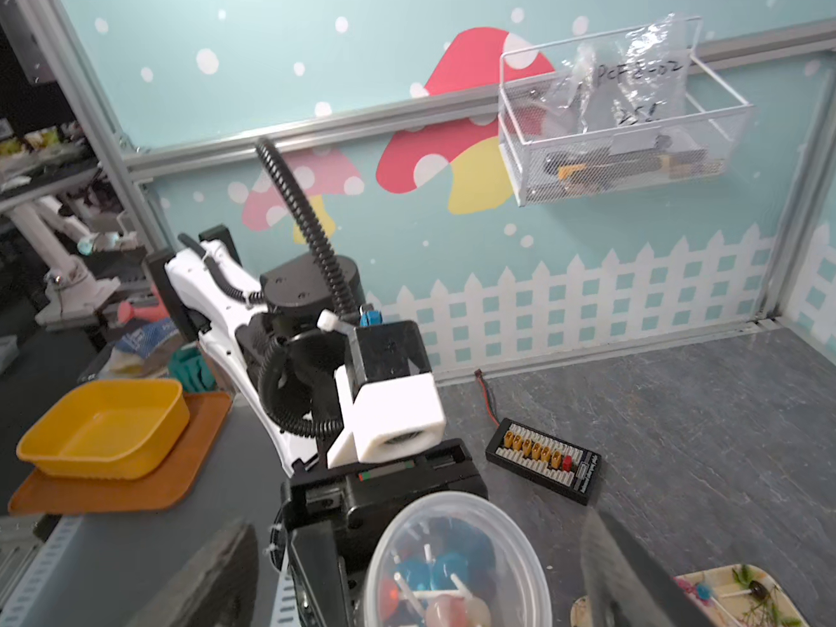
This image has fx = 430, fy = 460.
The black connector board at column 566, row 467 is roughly 66mm across.
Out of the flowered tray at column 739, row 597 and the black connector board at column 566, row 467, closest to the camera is the flowered tray.
